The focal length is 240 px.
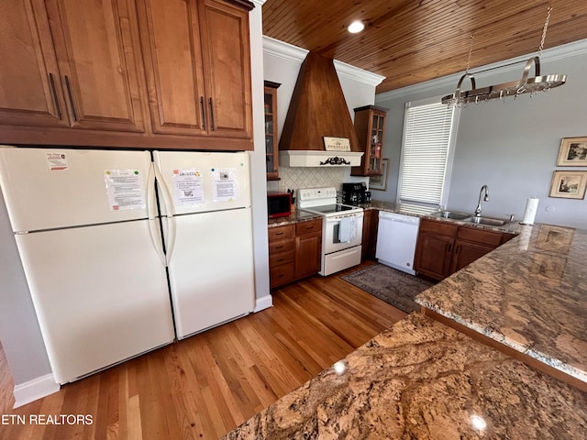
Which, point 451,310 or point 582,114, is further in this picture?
point 582,114

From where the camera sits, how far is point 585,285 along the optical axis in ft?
4.07

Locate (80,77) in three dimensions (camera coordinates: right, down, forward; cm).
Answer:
(-128, -85, 145)

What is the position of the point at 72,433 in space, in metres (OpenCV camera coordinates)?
(-1.30, 1.25, 1.43)

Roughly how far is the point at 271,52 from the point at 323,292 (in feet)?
9.69

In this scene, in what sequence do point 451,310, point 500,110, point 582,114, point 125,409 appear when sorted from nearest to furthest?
point 451,310 < point 125,409 < point 582,114 < point 500,110

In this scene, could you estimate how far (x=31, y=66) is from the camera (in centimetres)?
133

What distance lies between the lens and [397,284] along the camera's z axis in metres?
3.12

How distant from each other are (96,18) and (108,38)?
103mm

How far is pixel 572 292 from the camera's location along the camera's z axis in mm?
1166

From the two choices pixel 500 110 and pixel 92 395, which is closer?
pixel 92 395

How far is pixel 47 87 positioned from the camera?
4.53ft

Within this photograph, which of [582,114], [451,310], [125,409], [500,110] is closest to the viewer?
[451,310]

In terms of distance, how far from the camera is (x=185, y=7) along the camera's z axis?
1685 millimetres

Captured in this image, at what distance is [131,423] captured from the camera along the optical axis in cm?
148

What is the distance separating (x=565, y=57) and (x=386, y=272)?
10.3ft

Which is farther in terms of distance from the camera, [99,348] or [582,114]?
[582,114]

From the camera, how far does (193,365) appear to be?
74.6 inches

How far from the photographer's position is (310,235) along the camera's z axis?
3059 millimetres

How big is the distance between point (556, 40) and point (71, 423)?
5.27 m

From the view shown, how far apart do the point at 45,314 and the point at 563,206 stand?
4.93 m

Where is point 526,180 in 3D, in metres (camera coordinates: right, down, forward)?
(2.91, -0.50, 3.04)

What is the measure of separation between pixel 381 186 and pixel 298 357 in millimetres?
3697
